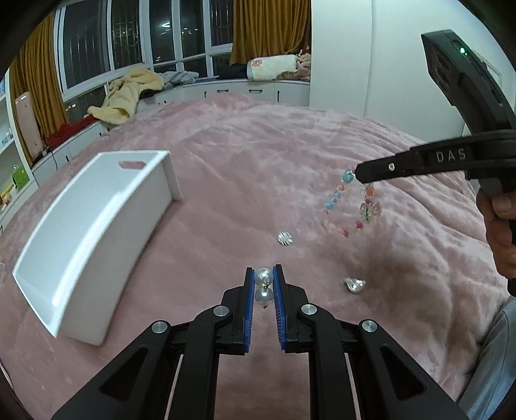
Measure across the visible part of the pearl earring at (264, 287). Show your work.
True span ~ 2.6 cm
Edges: (264, 267), (264, 308)
Span in pixels = 308 - 267 = 41 px
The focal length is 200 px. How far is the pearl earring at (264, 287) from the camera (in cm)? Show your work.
Distance = focal length * true span / span in pixels = 200 * 2.6 / 41 = 12.7 cm
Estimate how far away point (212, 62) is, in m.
1.944
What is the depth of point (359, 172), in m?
0.160
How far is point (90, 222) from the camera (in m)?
0.277
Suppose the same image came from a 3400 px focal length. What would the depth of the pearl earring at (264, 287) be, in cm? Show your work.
Distance = focal length * true span / span in pixels = 3400 * 2.6 / 41 = 215.6 cm
